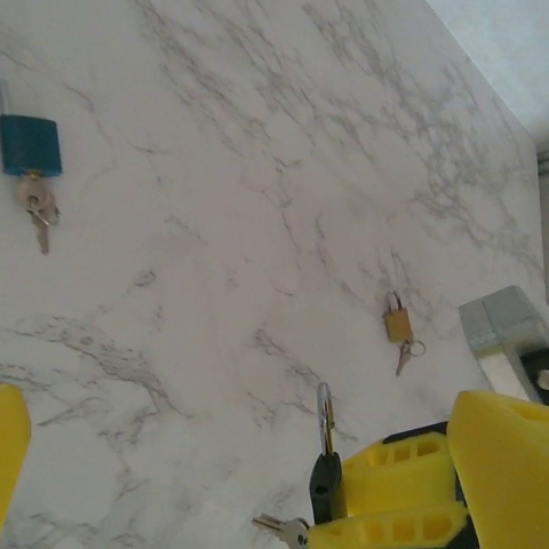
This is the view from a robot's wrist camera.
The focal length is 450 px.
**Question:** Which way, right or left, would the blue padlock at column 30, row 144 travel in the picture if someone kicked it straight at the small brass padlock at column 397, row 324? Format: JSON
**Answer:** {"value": "right"}

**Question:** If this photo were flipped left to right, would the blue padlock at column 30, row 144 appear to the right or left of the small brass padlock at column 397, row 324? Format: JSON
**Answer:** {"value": "right"}

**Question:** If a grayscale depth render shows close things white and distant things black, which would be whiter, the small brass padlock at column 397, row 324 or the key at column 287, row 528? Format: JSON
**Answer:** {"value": "the key"}

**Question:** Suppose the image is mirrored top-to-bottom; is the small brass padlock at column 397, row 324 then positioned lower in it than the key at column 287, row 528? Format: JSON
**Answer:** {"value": "yes"}

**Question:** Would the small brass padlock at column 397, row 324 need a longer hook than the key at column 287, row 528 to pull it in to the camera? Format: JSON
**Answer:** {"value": "yes"}

